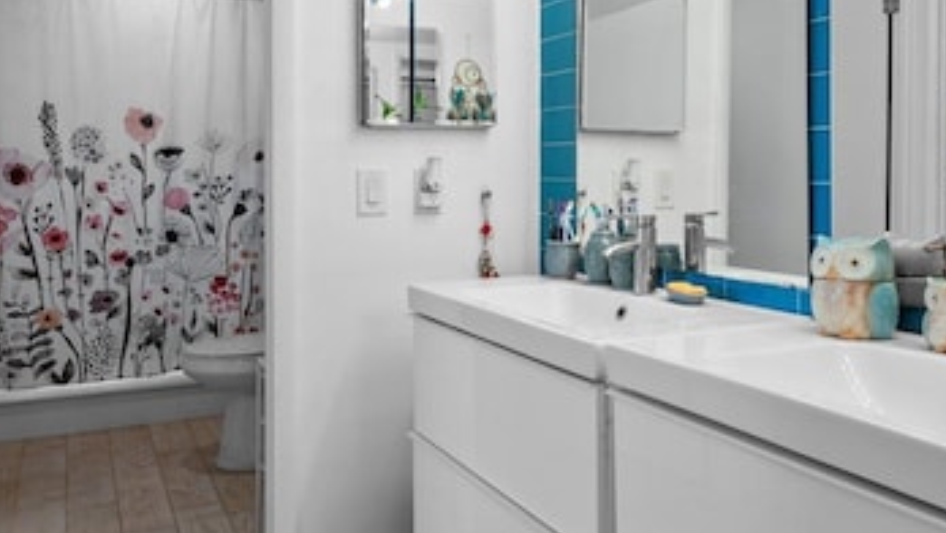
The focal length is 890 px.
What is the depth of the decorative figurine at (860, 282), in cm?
155.2
